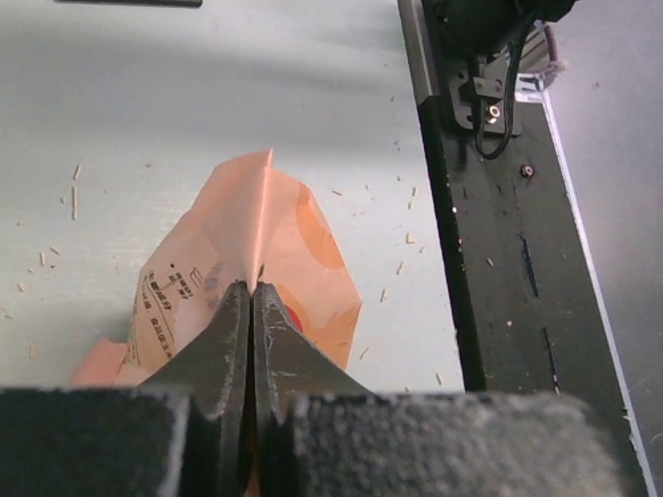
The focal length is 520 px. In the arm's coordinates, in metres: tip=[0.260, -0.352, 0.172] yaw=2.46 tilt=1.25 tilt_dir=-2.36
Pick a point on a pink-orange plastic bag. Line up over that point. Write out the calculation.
Pink-orange plastic bag: at (254, 226)
Spot straight below the gripper: (169, 350)
Gap right in the picture ~ 0.004 m
Gap up in the picture ~ 0.021 m
Picture right, in the arm's axes = (cos(yaw), sin(yaw)) = (cos(2.46), sin(2.46)) = (-0.777, 0.630)
Picture up, in the arm's axes = (-sin(yaw), cos(yaw)) = (-0.630, -0.777)
Move = gap right * picture right + gap up * picture up = 0.004 * (-0.777, 0.630) + 0.021 * (-0.630, -0.777) = (-0.016, -0.014) m
New position = tip + move = (0.260, -0.352) + (-0.016, -0.014) = (0.244, -0.366) m
Distance to move = sqrt((-0.016)**2 + (-0.014)**2) = 0.021 m
Lined up already (within 0.02 m)? 0.021 >= 0.02, so no
